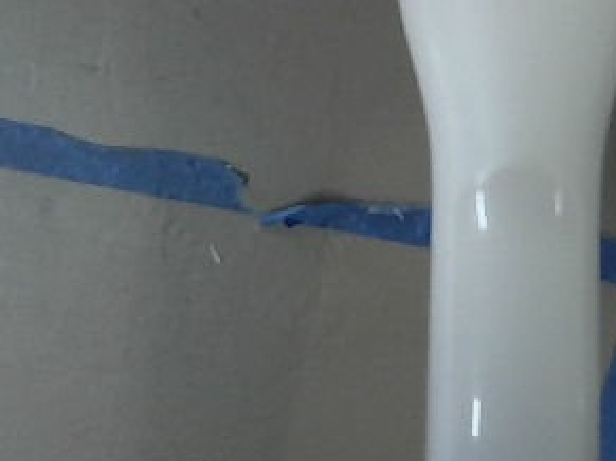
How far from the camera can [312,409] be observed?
210mm

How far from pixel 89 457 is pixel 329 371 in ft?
0.186

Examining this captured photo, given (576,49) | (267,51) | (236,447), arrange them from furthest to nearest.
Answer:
(236,447) > (267,51) > (576,49)

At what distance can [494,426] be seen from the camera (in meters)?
0.127

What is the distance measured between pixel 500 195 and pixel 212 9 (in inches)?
3.23

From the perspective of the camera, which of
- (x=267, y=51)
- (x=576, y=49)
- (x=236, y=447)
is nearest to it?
(x=576, y=49)

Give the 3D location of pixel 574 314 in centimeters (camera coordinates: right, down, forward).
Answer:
(3.4, 1.1, 12.5)

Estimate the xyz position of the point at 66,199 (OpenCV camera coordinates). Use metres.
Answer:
(-0.048, -0.006, 0.203)

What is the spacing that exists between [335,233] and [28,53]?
6.9 cm

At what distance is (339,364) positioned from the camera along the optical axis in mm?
206

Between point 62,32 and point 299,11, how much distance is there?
46 mm

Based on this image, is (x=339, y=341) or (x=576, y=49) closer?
(x=576, y=49)

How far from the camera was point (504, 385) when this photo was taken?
0.126 metres

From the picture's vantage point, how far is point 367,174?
0.629 feet

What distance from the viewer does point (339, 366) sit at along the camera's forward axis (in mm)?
206

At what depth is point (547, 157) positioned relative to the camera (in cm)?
12.5

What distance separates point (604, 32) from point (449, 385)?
1.99 inches

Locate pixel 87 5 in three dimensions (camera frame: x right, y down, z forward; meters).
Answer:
(-0.042, -0.043, 0.189)

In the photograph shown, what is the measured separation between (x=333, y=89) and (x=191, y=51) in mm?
28

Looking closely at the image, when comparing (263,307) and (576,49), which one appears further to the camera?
(263,307)

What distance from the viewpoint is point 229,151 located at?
0.194 meters

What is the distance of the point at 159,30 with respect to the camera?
0.189 meters

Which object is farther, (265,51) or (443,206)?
(265,51)
